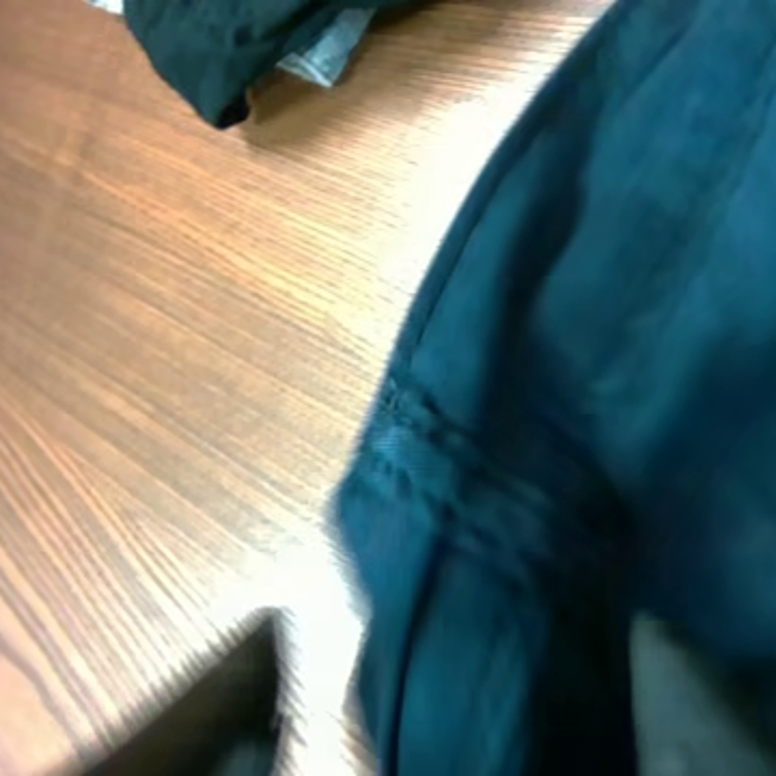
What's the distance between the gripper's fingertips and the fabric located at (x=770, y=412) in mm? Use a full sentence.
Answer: The fabric located at (x=770, y=412) lies roughly 123 mm from the fingertips.
